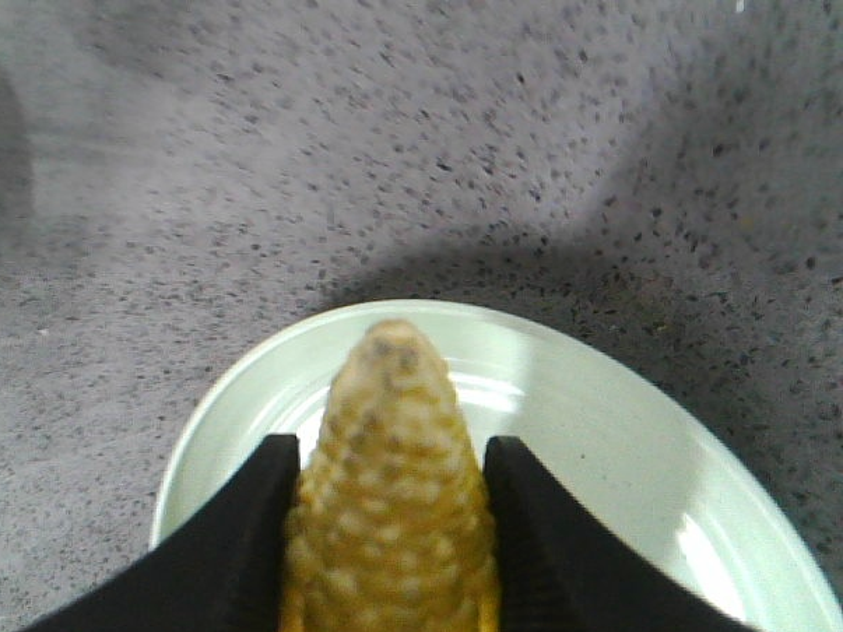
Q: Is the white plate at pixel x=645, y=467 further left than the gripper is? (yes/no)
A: no
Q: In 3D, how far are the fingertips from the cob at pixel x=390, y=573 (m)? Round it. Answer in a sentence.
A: The cob at pixel x=390, y=573 sits 0.03 m from the gripper's fingertips.
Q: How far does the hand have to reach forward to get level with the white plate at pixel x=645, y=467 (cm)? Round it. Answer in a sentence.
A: Projected onto the approach axis, the distance from the fingertips to the white plate at pixel x=645, y=467 comes to 3 cm.
